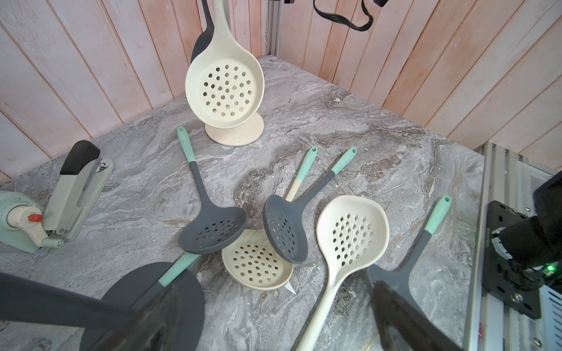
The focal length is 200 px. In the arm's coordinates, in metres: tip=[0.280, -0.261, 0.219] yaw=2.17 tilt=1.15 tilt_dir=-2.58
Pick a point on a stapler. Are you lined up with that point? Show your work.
Stapler: pixel (67, 210)
Spot straight below the gripper: (266, 327)
Offset right in the picture ≈ -0.298 m
Offset up in the picture ≈ 0.132 m
Picture right, in the arm's axes = (cos(yaw), sin(yaw)) = (cos(2.17), sin(2.17)) = (-0.564, 0.826)
Picture up, in the arm's axes = (-sin(yaw), cos(yaw)) = (-0.826, -0.564)
Move = offset right × picture right + offset up × picture up = -0.298 × (-0.564, 0.826) + 0.132 × (-0.826, -0.564) = (0.059, -0.321) m
Target = tip + move = (0.280, -0.261) + (0.059, -0.321) = (0.339, -0.582) m
Distance to move = √(0.059² + (-0.321)²) = 0.326 m
Lined up (within 0.02 m)? 0.326 ≥ 0.02, so no
